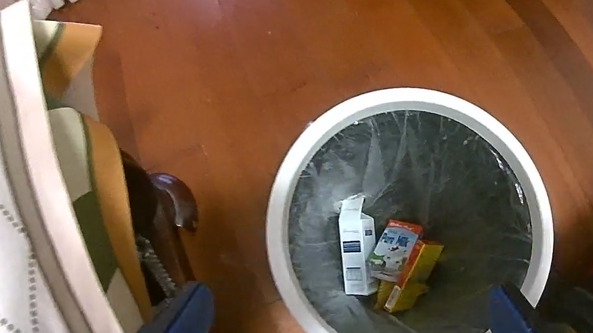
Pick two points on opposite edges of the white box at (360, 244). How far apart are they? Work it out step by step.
Real size ~ 4.7 cm
Opposite edges: (340, 247), (375, 243)
Size in the image = sqrt((375 - 340)**2 + (247 - 243)**2) = 35 px
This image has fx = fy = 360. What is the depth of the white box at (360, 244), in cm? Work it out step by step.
Distance = focal length * real size / size in the image = 360 * 4.7 / 35 = 48.3 cm
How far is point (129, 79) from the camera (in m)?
0.59
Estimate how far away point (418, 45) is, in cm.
65.0
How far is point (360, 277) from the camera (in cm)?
46.2
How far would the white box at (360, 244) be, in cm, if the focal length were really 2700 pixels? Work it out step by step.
Distance = focal length * real size / size in the image = 2700 * 4.7 / 35 = 362.6 cm
